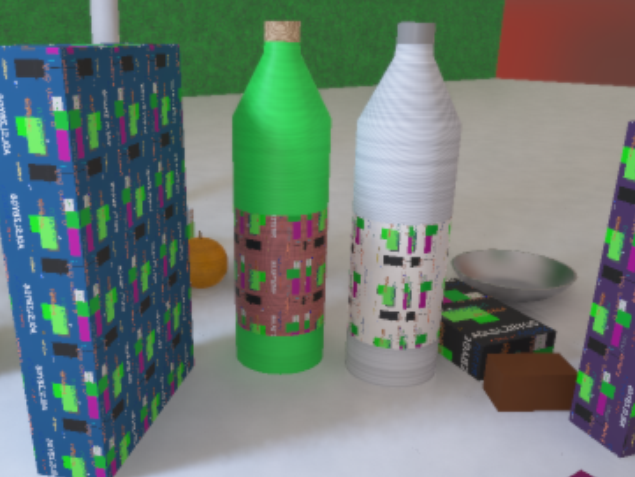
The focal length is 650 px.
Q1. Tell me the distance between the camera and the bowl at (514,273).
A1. Roughly 88.0 centimeters

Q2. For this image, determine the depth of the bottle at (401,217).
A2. Roughly 54.7 centimeters

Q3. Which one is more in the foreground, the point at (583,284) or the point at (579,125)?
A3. The point at (583,284)

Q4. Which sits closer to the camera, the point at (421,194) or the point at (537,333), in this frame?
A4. The point at (421,194)

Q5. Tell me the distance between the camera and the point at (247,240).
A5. Roughly 58.2 centimeters

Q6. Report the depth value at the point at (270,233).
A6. Roughly 57.0 centimeters

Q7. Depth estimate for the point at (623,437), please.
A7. Roughly 49.5 centimeters

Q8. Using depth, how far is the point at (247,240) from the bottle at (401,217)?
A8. Roughly 13.9 centimeters

